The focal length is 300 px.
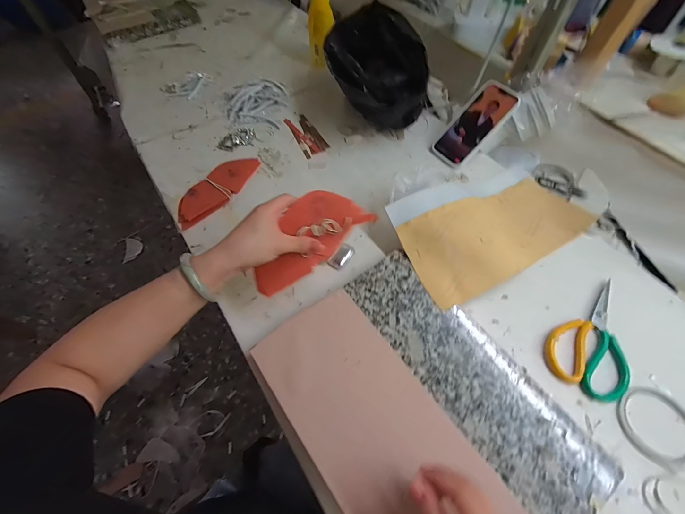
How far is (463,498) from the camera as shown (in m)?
0.258

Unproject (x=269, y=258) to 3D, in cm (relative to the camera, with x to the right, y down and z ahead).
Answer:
(-9.3, 0.2, 38.6)

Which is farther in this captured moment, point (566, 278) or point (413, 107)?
point (413, 107)

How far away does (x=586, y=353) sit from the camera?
0.432 meters

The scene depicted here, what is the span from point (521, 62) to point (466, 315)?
1.744 ft

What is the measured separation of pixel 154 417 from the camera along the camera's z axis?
1.018 meters

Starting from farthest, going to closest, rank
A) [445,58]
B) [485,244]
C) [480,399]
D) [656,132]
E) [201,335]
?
[201,335], [445,58], [656,132], [485,244], [480,399]

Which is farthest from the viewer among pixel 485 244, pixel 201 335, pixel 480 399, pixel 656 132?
pixel 201 335

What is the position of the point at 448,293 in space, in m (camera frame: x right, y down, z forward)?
(0.161, 0.056, 0.461)

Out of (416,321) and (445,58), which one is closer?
(416,321)

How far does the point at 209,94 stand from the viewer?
754 millimetres

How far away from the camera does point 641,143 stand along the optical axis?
54.1 cm

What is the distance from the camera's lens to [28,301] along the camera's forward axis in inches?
48.89

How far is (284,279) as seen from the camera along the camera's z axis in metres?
0.422

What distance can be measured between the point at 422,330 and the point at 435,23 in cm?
79.3

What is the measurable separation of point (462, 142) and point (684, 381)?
1.658 ft

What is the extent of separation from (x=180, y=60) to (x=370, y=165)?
67.4 cm

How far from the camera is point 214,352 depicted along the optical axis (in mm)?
1131

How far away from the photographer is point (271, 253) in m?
0.386

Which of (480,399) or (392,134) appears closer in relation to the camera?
(480,399)

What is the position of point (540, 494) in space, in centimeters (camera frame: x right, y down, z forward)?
(21.9, 26.3, 33.5)

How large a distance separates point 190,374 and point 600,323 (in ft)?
3.863

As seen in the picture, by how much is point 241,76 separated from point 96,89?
1915 millimetres
